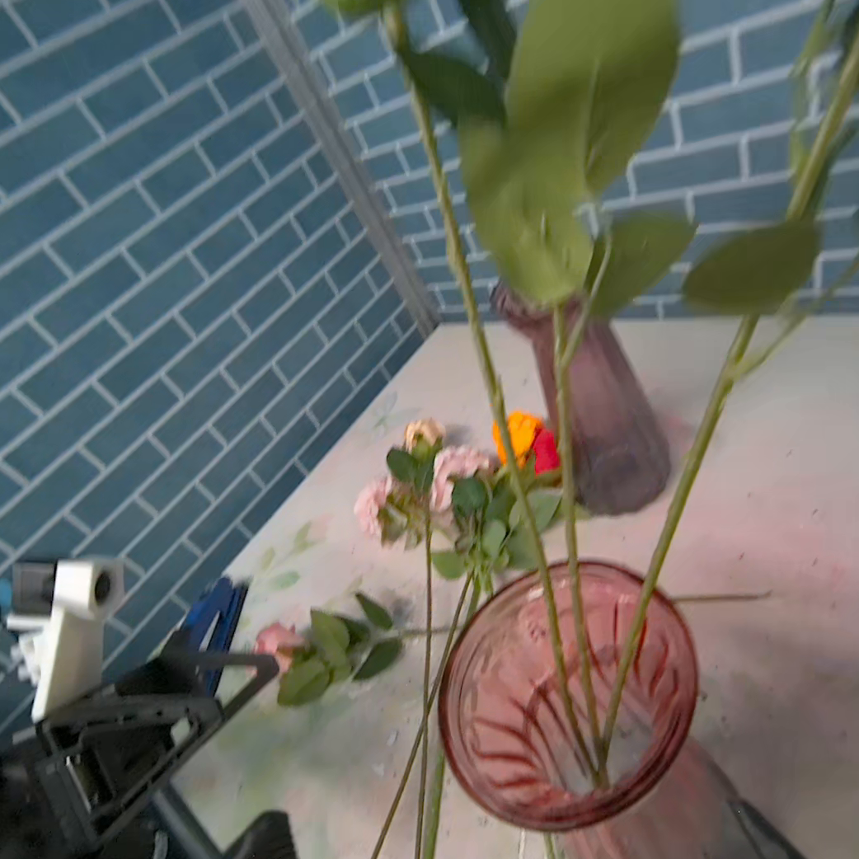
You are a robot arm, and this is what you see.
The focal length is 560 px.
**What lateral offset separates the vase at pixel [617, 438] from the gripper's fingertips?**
Right by 11.0 cm

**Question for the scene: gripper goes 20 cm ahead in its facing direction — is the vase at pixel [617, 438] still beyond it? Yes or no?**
Yes

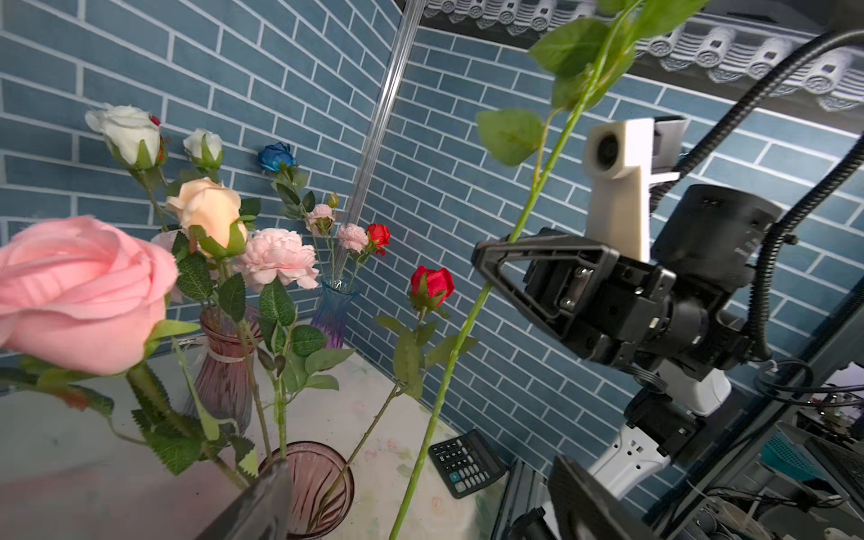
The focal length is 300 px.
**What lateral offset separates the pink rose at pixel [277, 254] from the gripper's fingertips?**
Left by 12.7 cm

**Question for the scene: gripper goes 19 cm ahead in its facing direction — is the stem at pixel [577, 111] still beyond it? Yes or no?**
No

